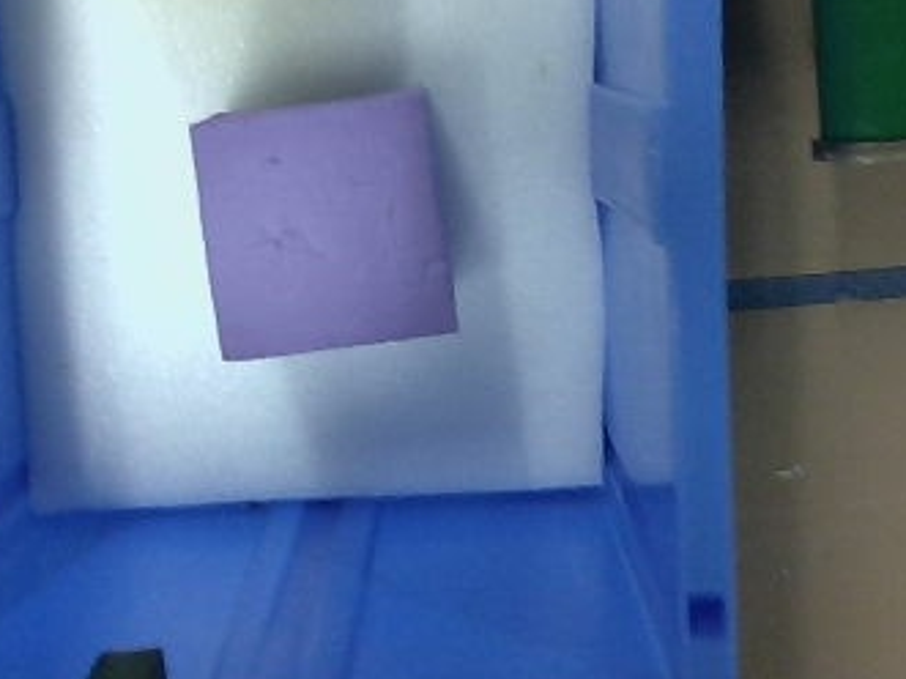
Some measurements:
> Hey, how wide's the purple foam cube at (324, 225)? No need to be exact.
About 58 mm across.
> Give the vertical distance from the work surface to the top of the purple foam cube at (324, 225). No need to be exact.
Its top is 93 mm up.
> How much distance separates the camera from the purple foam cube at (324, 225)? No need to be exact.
Around 312 mm.
